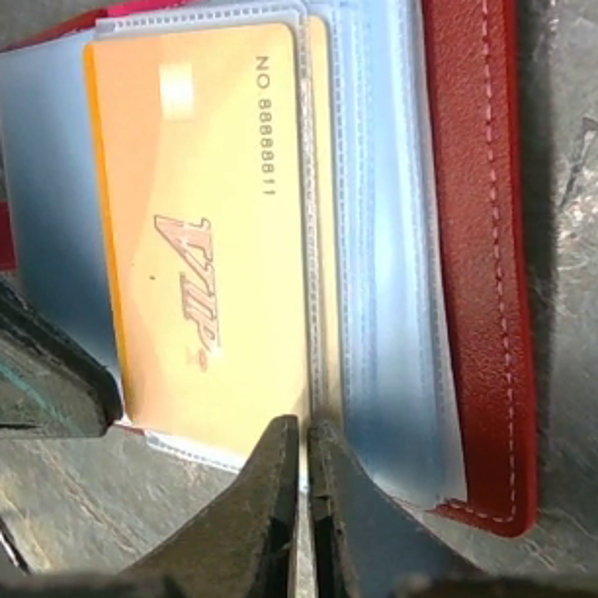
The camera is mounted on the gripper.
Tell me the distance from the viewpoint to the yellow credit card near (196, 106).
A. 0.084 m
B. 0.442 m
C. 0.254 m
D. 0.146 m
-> D.
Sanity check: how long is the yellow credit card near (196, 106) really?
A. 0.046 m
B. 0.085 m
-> B.
